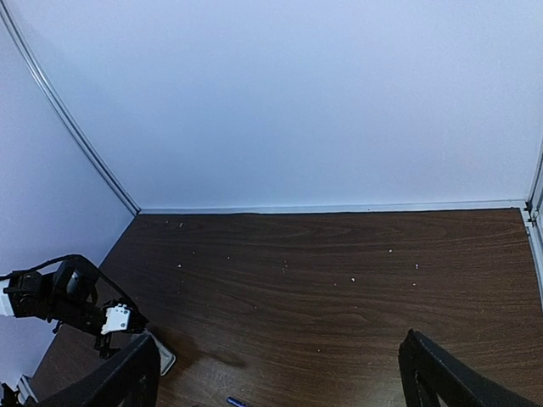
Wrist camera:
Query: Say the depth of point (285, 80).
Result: 46.0cm
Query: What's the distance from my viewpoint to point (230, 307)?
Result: 52.3cm
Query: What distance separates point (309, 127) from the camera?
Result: 51.2cm
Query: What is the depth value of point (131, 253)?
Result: 77.2cm
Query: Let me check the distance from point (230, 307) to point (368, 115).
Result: 42.9cm
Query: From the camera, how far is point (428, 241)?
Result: 46.7cm
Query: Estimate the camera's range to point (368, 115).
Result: 45.3cm
